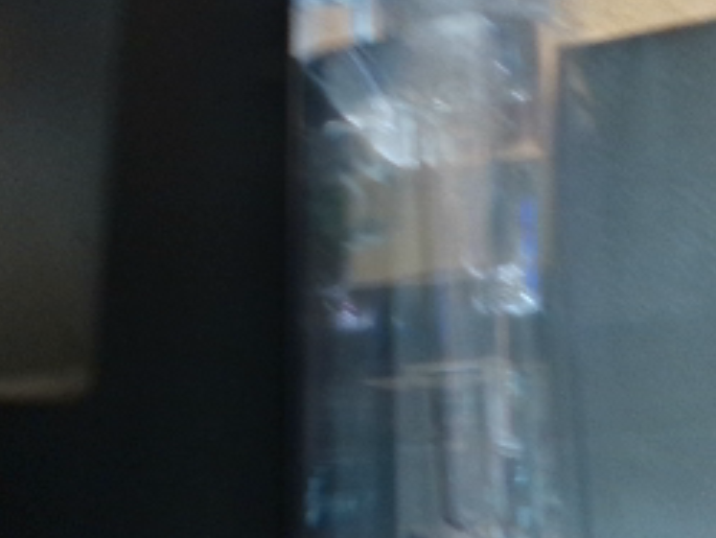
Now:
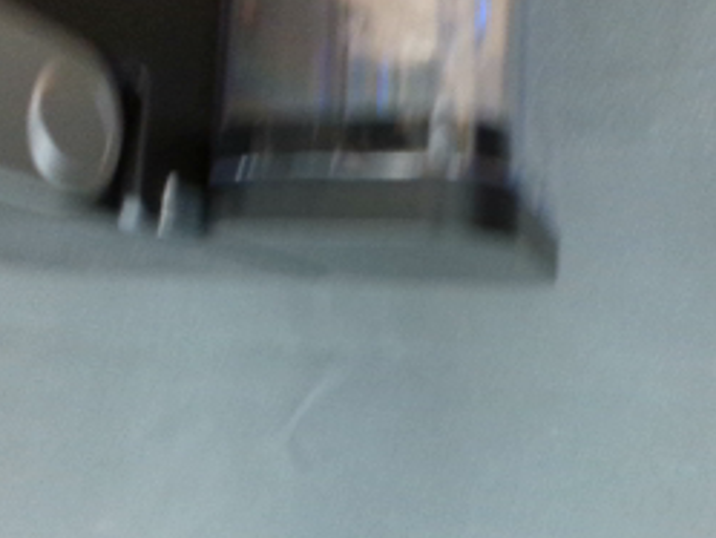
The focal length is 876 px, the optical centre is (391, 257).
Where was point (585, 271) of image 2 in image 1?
out of view
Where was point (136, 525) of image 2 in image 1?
out of view
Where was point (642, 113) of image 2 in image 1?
[699, 475]
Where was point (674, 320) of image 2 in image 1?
out of view
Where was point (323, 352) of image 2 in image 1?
out of view
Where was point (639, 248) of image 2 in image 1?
out of view
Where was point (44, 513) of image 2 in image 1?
out of view
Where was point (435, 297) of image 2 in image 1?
out of view
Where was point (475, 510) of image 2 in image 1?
out of view
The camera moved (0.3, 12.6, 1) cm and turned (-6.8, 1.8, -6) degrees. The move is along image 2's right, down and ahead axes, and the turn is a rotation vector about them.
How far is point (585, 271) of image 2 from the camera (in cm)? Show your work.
Match in image 1: out of view, so can't triangulate
Depth by eye ≈ 39.0 cm
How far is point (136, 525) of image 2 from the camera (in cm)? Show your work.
Match in image 1: out of view, so can't triangulate
Depth by eye ≈ 43.4 cm
